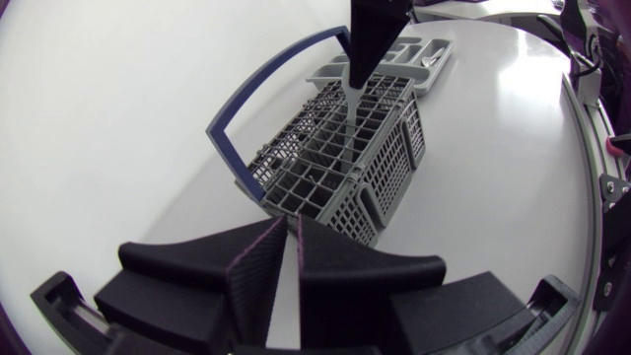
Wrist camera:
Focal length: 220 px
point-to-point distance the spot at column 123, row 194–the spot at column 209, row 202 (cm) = 32
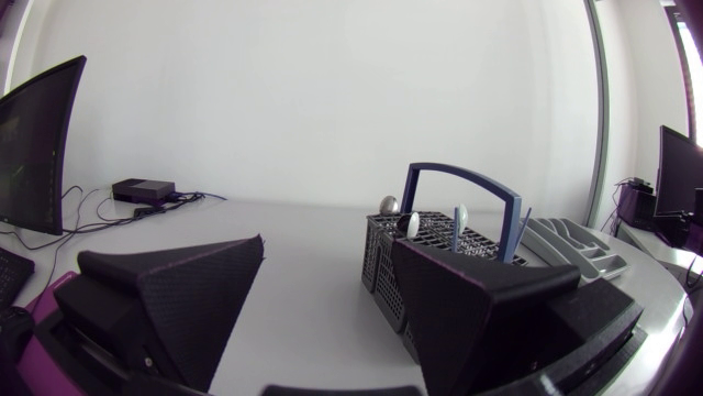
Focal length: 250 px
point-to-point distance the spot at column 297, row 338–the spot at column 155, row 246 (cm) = 38
